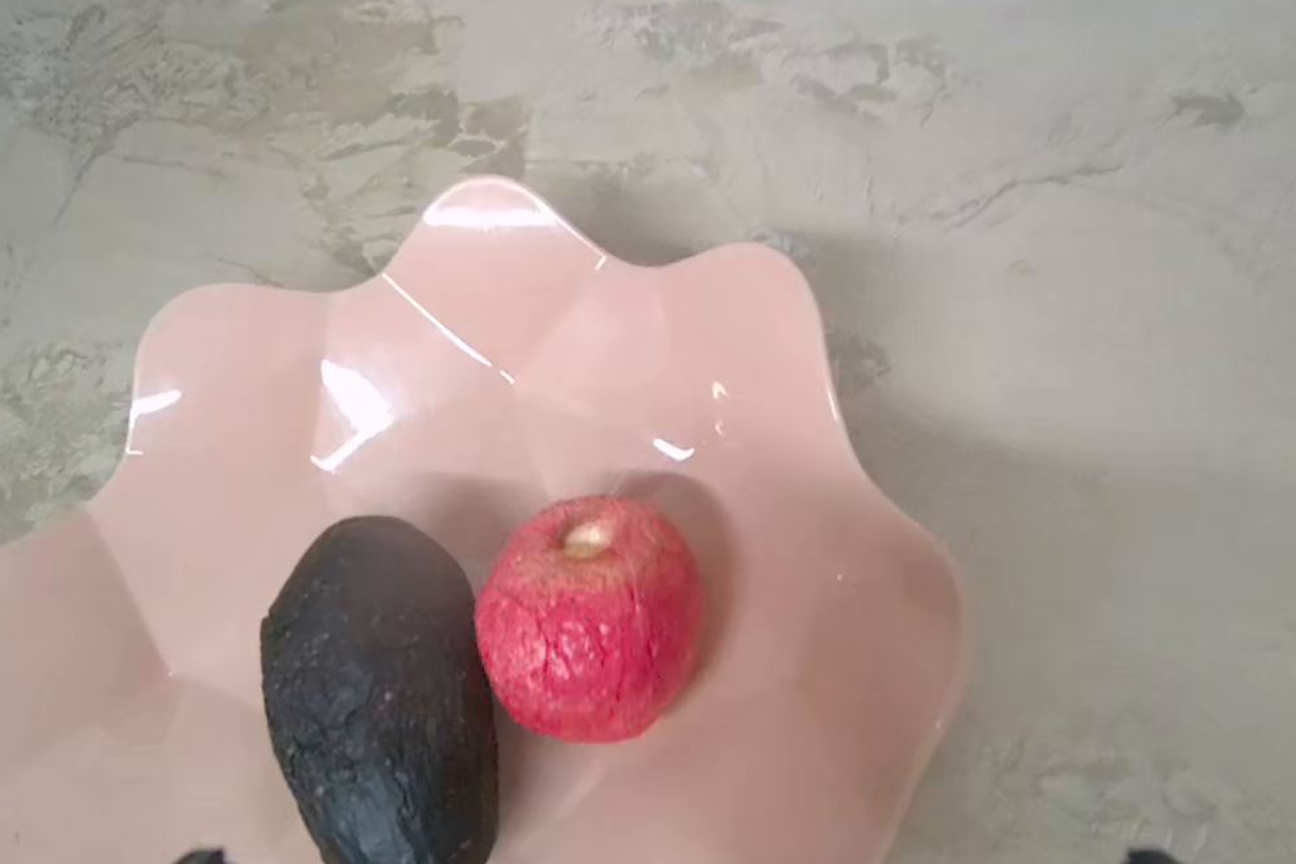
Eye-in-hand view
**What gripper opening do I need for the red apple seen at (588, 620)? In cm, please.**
It's about 5.6 centimeters across.

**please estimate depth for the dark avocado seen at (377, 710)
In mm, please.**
Roughly 204 millimeters from the viewpoint.

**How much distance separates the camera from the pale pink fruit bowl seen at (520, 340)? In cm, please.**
I'd say 27.7 centimeters.

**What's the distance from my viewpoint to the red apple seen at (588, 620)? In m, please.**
Roughly 0.205 meters.

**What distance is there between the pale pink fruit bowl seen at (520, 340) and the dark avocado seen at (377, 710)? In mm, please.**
It's about 113 millimeters.

